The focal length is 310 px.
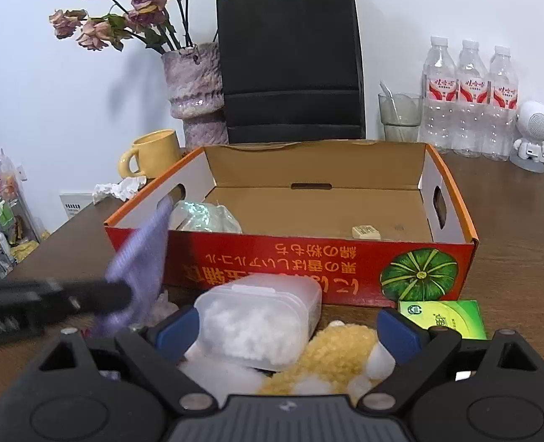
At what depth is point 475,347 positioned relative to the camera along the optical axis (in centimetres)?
7.2

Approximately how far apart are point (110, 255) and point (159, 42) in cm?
44.7

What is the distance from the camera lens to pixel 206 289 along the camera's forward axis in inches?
11.21

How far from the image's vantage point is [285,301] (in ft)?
0.542

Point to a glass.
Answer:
(399, 115)

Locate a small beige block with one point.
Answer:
(366,232)

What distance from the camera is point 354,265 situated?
0.221 meters

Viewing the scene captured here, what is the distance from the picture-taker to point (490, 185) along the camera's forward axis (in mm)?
404

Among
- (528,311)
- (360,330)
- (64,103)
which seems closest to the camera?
(360,330)

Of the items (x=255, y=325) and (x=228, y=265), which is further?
(x=228, y=265)

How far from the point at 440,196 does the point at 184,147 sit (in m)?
0.574

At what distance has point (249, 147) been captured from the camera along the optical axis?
0.443m

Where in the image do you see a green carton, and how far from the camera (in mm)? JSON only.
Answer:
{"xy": [443, 316], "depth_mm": 195}

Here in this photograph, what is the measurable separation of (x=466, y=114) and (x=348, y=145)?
283 mm

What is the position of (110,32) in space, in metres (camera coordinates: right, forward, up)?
(-0.321, 0.467, 0.371)

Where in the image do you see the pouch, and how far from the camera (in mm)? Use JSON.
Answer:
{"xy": [142, 257], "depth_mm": 185}

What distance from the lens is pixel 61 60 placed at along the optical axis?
78.9 cm

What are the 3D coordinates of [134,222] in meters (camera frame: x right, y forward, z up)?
(-0.152, 0.322, -0.001)

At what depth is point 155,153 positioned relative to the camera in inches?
22.46

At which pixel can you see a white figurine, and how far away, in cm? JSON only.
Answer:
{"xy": [533, 136], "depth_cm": 41.6}

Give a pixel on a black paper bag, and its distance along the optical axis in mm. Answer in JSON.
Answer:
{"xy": [293, 60], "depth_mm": 486}

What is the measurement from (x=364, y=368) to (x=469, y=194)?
0.362 m

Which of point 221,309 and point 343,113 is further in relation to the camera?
point 343,113
